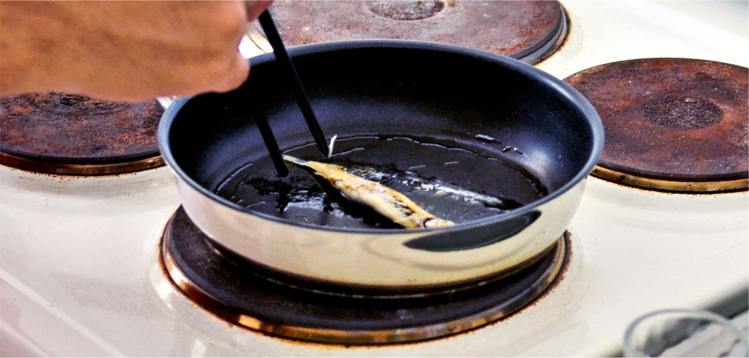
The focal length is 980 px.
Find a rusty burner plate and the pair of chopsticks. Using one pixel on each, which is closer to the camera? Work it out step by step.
Rusty burner plate: at (335, 309), depth ≈ 48.8 cm
Pair of chopsticks: at (296, 92), depth ≈ 55.7 cm
Compare the depths: 48.8 < 55.7
Closer: rusty burner plate
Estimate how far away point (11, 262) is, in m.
0.524
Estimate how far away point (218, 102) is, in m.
0.593
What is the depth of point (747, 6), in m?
0.765
